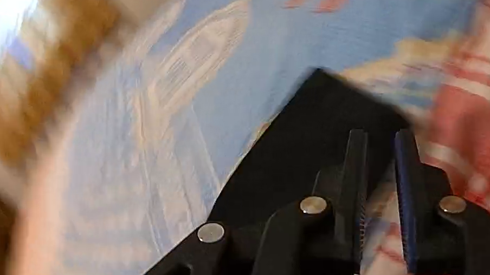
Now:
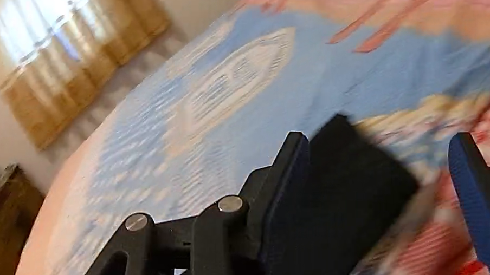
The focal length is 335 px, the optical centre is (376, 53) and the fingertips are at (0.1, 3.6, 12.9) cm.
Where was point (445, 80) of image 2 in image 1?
[417, 26]
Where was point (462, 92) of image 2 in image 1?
[436, 36]
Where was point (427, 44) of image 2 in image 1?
out of view
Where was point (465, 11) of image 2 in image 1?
out of view
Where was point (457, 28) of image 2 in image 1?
out of view
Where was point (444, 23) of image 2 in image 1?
out of view
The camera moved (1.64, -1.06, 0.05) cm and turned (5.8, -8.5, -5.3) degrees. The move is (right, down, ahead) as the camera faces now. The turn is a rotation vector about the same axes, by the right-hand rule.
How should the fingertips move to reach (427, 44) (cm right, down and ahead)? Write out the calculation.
Match in image 1: out of view, so can't triangulate
Depth by eye: about 31.1 cm
Right of the camera = (x - centre x) * depth / focal length = (427 - 376) * 31.1 / 335 = 4.7 cm
Down from the camera = (y - centre y) * depth / focal length = (44 - 53) * 31.1 / 335 = -0.8 cm
From the fingertips = (right, down, depth) - fingertips = (4.7, -0.8, 31.1) - (0.1, 3.6, 12.9) = (4.6, -4.4, 18.2) cm
Is that point where the fingertips would close? no
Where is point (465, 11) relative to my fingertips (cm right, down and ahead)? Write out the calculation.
Match in image 1: out of view, so can't triangulate
Depth by eye: about 31.8 cm
Right of the camera: about 8.7 cm
Down from the camera: about -4.1 cm
From the fingertips = (right, down, depth) - fingertips = (8.7, -4.1, 31.8) - (0.1, 3.6, 12.9) = (8.6, -7.7, 18.9) cm
Is that point where the fingertips would close? no
